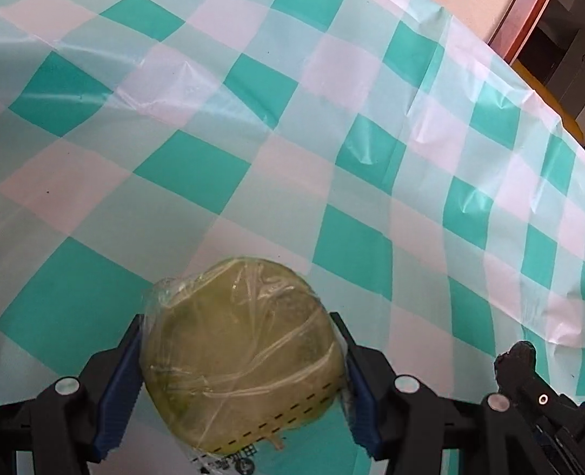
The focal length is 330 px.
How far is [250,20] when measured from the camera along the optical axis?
254 millimetres

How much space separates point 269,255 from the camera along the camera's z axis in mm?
176

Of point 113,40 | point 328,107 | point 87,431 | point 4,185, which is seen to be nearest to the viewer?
point 87,431

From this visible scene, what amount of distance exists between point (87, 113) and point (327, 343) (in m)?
0.206

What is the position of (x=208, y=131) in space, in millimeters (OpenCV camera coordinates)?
(-58, -75, 222)

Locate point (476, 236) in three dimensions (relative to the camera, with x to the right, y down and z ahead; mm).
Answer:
(180, -1, 290)

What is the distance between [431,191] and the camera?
0.291 metres

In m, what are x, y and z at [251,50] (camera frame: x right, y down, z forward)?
(-0.030, -0.164, 0.259)

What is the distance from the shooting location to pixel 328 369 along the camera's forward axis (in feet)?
0.298

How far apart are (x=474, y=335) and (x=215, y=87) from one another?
0.266 metres

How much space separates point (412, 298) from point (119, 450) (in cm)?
18.5

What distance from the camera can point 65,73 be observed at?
162 mm

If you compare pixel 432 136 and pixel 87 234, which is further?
pixel 432 136

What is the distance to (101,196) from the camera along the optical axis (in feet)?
0.495

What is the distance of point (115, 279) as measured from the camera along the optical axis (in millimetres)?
128

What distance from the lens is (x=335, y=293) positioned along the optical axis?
0.180 metres

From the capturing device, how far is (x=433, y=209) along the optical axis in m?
0.289

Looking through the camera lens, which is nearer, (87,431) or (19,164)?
(87,431)

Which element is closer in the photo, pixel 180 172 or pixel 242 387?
pixel 242 387

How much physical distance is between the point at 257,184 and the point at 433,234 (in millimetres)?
159

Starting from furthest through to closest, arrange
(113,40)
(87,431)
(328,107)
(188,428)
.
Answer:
(328,107) > (113,40) > (188,428) > (87,431)

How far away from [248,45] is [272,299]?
9.73 inches

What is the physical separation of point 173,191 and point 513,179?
12.93 inches
